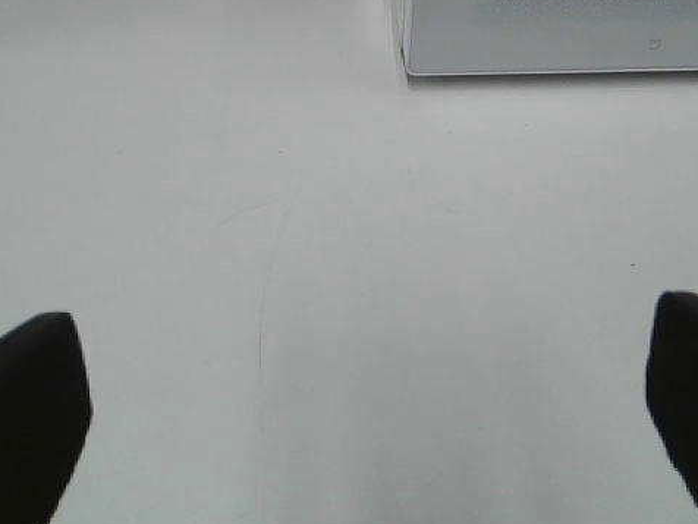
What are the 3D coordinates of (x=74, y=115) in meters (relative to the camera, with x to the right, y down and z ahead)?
(-0.193, -0.103, 0.509)

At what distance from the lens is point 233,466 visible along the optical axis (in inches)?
14.15

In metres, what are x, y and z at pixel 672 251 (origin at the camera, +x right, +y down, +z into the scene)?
(0.191, -0.006, 0.426)

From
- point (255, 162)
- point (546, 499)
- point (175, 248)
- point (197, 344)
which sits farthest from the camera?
point (255, 162)

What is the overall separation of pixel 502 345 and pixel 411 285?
0.061 metres

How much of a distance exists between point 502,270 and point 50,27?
0.407m

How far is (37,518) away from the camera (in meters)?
0.110

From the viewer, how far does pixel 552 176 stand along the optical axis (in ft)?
1.521

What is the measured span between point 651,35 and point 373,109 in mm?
197

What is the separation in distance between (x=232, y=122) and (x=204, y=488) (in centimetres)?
25.0

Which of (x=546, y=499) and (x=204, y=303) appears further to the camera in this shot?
(x=204, y=303)

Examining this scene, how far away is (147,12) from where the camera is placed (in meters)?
0.581

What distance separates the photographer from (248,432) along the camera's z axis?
0.369 m

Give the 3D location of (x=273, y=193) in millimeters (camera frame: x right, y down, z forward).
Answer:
(-48, -44, 462)

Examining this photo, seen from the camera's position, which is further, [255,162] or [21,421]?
[255,162]

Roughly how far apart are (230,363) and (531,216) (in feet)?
0.657

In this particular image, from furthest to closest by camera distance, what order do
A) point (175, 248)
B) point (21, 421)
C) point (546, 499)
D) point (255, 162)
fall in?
point (255, 162), point (175, 248), point (546, 499), point (21, 421)

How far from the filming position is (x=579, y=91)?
511mm

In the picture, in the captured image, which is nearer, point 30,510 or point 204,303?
point 30,510

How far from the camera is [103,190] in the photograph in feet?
1.532

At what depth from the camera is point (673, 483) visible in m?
0.349

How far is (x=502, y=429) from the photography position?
1.202ft

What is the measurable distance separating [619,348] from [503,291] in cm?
6.8
